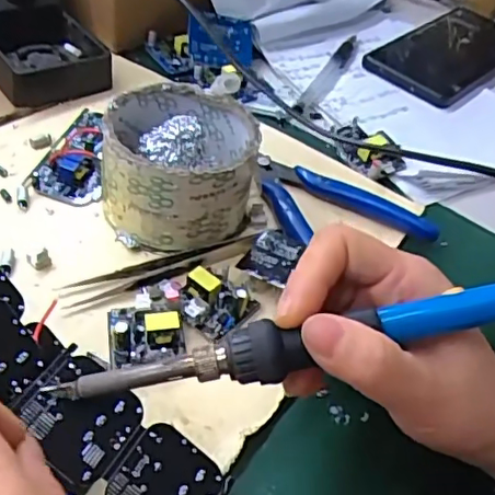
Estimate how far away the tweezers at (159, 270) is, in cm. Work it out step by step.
Edge pixels: (57, 297), (258, 236)
Actual size across the line of sight ≈ 10.8 cm
Apparent size = sqrt((258 - 57)^2 + (297 - 236)^2) = 210 px
Focal length ≈ 630 px
Distance from the camera = focal length * actual size / apparent size = 630 * 10.8 / 210 = 32.4 cm
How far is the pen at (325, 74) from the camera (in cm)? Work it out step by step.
Edge pixels: (357, 40), (299, 113)
Actual size across the line of sight ≈ 7.1 cm
Apparent size = sqrt((357 - 299)^2 + (113 - 40)^2) = 93 px
Distance from the camera = focal length * actual size / apparent size = 630 * 7.1 / 93 = 48.1 cm
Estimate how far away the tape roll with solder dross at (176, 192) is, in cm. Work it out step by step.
Edge pixels: (180, 83), (180, 251)
Actual size across the line of sight ≈ 9.2 cm
Apparent size = 251 - 83 = 168 px
Distance from the camera = focal length * actual size / apparent size = 630 * 9.2 / 168 = 34.5 cm
